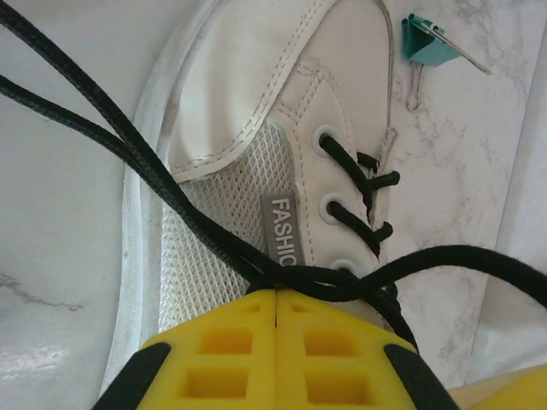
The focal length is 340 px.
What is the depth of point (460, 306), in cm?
44.2
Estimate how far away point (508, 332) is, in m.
0.552
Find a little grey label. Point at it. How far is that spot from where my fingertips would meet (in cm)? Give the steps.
Where the fingertips would meet: at (275, 307), depth: about 9.5 cm
Little grey label: at (278, 205), depth: about 9.2 cm
Ahead = object depth - fingertip depth = 9.2 - 9.5 = -0.3 cm
Right of the fingertips: about 0.1 cm
Down from the fingertips: about -2.9 cm
Total distance = sqrt(ahead^2 + right^2 + down^2) = sqrt((-0.3)^2 + 0.1^2 + (-2.9)^2) = 2.9 cm
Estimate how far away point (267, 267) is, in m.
0.089
